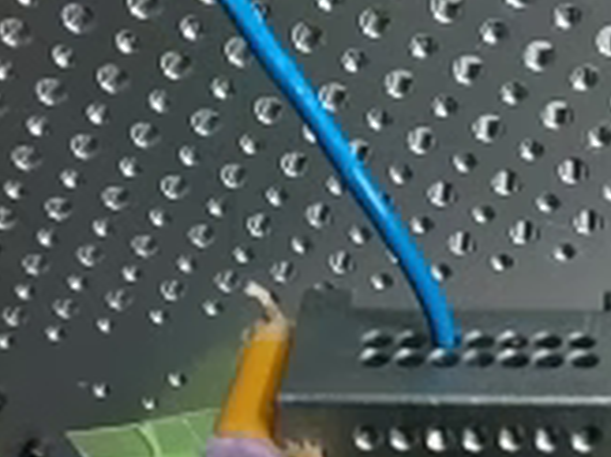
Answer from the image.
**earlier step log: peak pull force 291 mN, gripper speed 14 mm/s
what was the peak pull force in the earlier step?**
the peak pull force was 291 mN.

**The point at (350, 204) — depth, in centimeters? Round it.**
34

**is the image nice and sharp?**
no, it's pretty soft and a bit blurry.

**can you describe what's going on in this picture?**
a blue cable or tube runs down to a dark block with rows of small holes, in front of a dark surface covered in a regular pattern of holes or studs. near the bottom there's an orange piece with a pale, frayed-looking tip, next to something purple. a bit of green material shows in the lower left.

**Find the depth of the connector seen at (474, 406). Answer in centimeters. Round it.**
11

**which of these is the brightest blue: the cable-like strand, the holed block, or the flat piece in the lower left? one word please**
strand

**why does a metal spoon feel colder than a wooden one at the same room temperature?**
metal conducts heat away from your hand faster than wood does.

